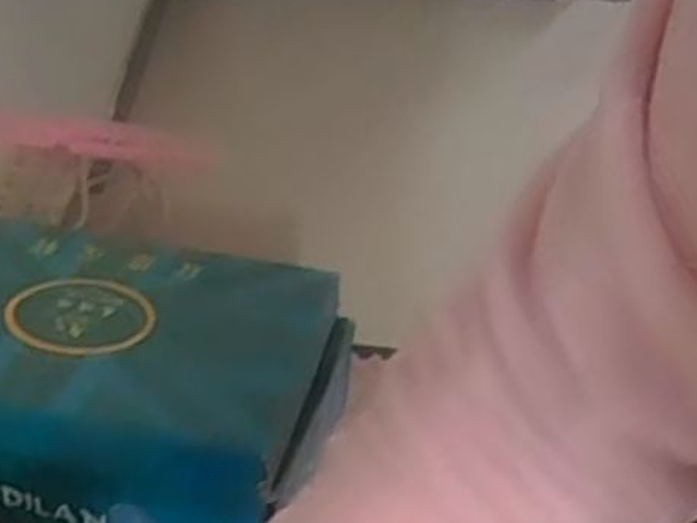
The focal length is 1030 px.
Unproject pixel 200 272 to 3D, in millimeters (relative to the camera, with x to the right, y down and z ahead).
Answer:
(-110, 8, 759)

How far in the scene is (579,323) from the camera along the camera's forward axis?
1.064ft

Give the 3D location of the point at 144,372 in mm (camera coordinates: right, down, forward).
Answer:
(-137, 74, 678)

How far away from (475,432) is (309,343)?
1.184ft

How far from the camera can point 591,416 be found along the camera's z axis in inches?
13.34

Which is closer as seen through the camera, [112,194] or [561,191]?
[561,191]

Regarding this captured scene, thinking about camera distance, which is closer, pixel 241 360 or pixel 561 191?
pixel 561 191

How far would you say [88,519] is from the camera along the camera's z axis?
0.68 meters

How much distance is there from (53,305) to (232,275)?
0.13m

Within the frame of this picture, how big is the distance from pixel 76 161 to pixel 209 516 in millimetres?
488

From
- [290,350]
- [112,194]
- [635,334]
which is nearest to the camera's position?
[635,334]

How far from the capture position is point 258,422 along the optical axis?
68.8 centimetres

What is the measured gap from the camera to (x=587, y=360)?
0.33m

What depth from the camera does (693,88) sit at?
28.7 centimetres

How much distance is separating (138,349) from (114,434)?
6.6 centimetres

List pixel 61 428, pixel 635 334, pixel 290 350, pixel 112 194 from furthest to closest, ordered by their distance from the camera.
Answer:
pixel 112 194 > pixel 290 350 > pixel 61 428 > pixel 635 334

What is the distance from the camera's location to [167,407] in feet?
2.18

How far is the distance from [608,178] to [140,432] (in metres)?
0.42

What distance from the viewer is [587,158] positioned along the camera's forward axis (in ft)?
1.06

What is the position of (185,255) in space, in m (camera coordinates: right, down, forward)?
(-0.123, -0.005, 0.772)

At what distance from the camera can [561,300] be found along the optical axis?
330mm

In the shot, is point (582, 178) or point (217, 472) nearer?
point (582, 178)

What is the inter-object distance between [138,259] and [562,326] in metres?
0.49
